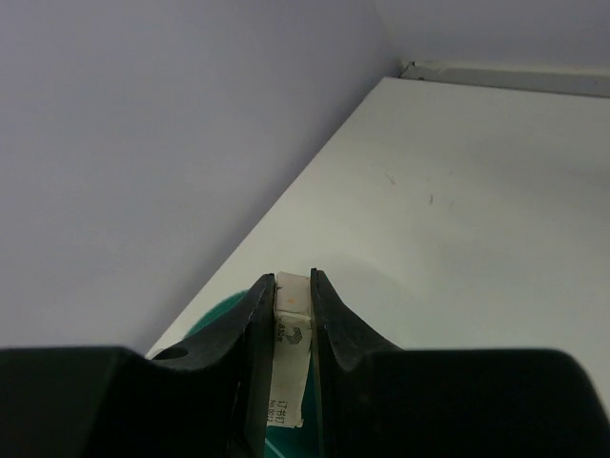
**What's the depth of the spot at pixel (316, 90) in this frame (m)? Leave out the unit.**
0.452

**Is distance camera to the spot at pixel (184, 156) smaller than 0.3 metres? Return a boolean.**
False

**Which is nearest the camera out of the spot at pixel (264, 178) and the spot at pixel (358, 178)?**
spot at pixel (358, 178)

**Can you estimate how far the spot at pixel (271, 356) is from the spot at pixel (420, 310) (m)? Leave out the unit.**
0.192

